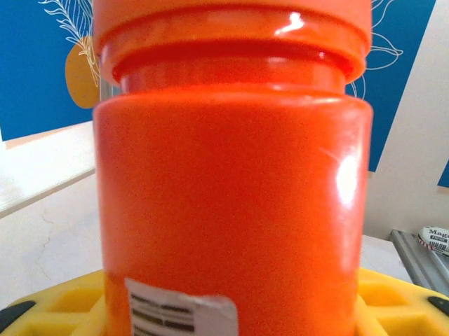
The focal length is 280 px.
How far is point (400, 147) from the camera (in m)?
0.573
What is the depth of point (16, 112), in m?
0.483
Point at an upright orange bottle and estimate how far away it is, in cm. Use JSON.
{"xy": [231, 196], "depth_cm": 4.7}
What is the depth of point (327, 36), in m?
0.048
